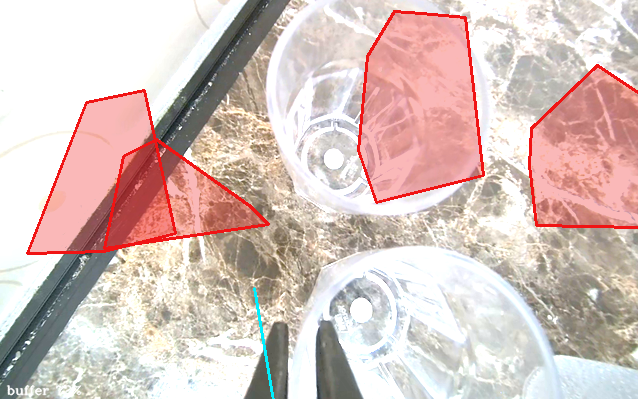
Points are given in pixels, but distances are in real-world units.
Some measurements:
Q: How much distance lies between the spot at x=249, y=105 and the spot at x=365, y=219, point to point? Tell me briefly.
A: I'd say 11.0 cm.
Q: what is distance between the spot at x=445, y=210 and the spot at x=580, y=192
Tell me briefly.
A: Somewhere around 10.8 cm.
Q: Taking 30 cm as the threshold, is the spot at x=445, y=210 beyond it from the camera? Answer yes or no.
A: no
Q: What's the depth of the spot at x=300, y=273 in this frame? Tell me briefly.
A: Close to 17.0 cm.
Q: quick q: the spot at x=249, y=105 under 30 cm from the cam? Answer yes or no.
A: yes
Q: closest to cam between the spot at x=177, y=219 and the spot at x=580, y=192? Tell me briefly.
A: I'd say the spot at x=177, y=219.
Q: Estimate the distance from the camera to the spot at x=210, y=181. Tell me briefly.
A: It's 16.9 cm away.
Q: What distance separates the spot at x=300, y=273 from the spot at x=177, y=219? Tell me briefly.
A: Straight line: 8.6 cm.
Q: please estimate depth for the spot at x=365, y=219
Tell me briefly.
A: The spot at x=365, y=219 sits about 18.2 cm away.
